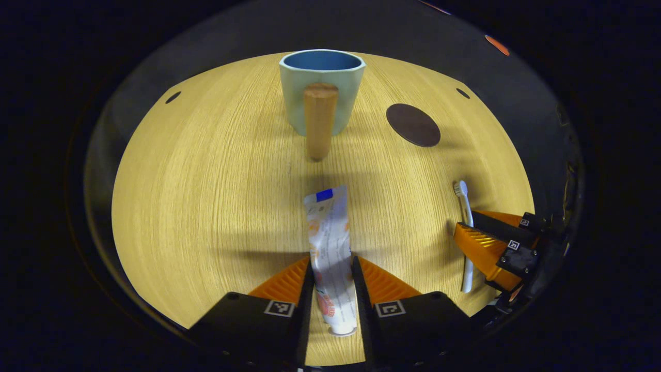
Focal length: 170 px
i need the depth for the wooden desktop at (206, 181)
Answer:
about 182 millimeters
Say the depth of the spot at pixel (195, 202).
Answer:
about 171 millimeters
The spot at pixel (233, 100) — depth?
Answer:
about 231 millimeters
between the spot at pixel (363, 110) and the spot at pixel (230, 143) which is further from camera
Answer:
the spot at pixel (363, 110)
